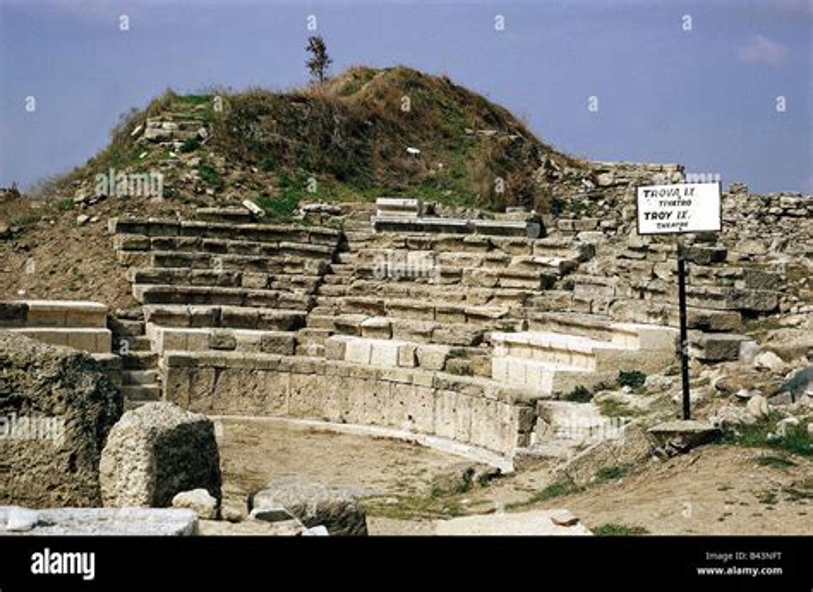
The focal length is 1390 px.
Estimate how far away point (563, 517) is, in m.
10.355
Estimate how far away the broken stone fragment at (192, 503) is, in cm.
975.0
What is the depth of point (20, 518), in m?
8.613
